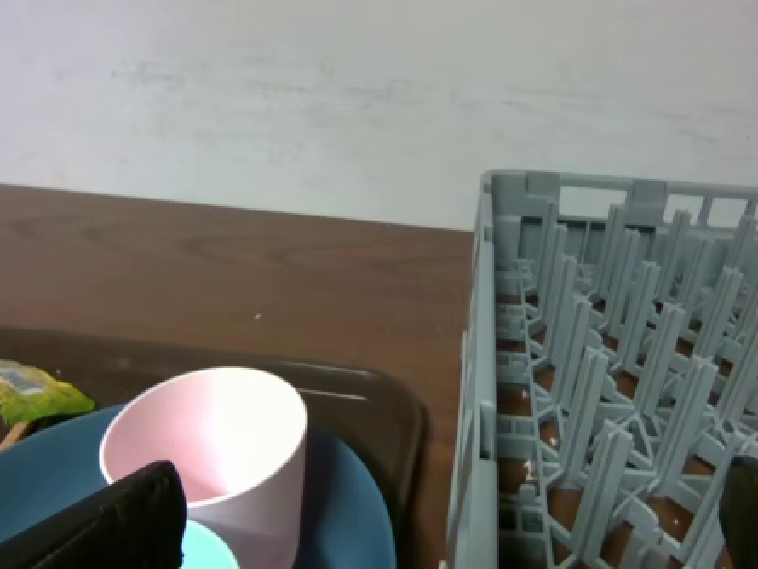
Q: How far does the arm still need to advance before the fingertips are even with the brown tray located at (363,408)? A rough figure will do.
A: 22 cm
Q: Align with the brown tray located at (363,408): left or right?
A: Left
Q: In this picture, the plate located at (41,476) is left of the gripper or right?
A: Left
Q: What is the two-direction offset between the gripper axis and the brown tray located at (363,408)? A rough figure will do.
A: Left: 5 cm and down: 14 cm
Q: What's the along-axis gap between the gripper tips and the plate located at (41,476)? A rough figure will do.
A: 12 cm
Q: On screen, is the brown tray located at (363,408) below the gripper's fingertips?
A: No
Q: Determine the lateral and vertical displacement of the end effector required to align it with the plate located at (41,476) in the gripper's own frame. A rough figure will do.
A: Left: 18 cm and down: 10 cm
